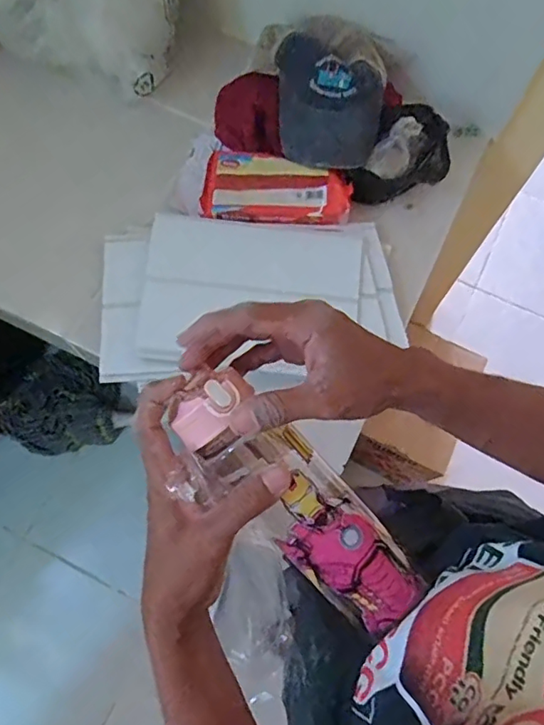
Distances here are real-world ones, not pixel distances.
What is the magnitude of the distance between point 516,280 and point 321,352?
1426 millimetres

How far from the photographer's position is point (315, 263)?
723 millimetres

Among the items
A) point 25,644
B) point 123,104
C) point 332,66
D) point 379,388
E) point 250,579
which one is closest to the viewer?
point 379,388

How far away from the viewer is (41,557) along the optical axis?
1407 mm

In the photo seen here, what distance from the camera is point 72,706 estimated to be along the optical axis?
57.34 inches

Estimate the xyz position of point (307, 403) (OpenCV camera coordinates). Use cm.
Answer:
(2.3, 2.6, 35.0)

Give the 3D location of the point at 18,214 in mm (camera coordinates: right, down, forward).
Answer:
(-346, -203, 739)

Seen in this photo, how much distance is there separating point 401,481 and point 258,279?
1.033ft

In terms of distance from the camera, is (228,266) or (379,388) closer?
(379,388)

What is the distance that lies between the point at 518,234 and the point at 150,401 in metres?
1.530

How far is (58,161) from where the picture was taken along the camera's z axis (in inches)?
29.53

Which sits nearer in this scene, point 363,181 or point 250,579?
point 250,579

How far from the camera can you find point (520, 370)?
1.641 meters

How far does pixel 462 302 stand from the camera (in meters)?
1.623

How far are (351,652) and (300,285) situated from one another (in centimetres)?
43.0

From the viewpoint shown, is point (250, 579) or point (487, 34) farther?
point (487, 34)

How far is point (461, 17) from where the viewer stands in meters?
0.799

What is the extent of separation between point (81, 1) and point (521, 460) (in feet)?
2.408

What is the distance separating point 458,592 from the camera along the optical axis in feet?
1.165

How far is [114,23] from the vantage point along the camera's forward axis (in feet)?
2.347

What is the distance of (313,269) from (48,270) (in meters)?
0.368

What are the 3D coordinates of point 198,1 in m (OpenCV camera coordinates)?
(-0.114, -0.557, 0.834)

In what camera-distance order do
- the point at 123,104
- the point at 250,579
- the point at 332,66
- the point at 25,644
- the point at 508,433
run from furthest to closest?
the point at 25,644 → the point at 123,104 → the point at 332,66 → the point at 250,579 → the point at 508,433
